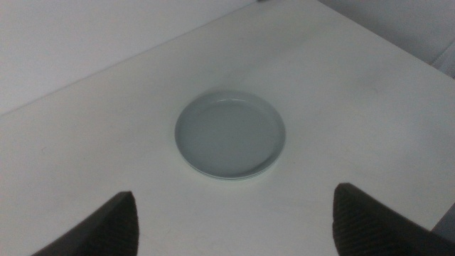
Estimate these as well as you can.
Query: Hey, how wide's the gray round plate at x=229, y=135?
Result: 19.1 centimetres.
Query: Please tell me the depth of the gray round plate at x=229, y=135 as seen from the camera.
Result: 56.9 centimetres.
